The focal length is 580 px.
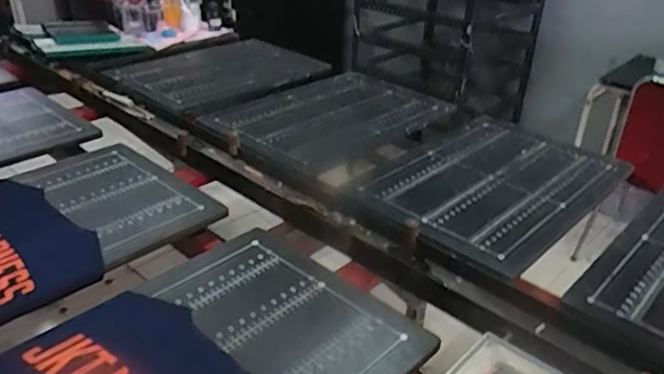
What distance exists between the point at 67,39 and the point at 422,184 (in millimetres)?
1157

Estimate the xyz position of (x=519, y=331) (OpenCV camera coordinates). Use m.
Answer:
(0.255, 0.196, 0.781)

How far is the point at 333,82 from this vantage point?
1632mm

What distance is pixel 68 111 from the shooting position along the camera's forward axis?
1.412m

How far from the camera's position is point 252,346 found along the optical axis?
79.0cm

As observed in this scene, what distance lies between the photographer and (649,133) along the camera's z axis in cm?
181.3

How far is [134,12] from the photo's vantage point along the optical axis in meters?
1.872

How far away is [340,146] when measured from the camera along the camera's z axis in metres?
1.319

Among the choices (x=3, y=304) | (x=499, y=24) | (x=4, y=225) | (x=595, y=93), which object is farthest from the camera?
(x=499, y=24)

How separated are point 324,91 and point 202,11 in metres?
0.652

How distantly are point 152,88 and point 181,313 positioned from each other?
2.789ft

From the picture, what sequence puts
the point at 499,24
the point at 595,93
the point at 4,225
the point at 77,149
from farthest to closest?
the point at 499,24
the point at 595,93
the point at 77,149
the point at 4,225

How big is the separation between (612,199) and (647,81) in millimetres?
571

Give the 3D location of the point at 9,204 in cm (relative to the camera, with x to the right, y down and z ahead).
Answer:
(-59.2, 3.1, 105.5)

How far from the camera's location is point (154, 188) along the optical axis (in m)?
1.108

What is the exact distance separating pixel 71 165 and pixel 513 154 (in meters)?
0.941

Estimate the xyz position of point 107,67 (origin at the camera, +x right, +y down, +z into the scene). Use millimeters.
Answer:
(-629, -336, 1613)

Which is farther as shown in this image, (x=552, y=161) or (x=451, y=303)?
(x=552, y=161)

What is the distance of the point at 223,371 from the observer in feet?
2.430

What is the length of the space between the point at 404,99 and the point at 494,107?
3.423 feet

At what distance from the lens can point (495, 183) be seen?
1.179m

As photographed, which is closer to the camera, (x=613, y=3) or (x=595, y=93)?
(x=595, y=93)
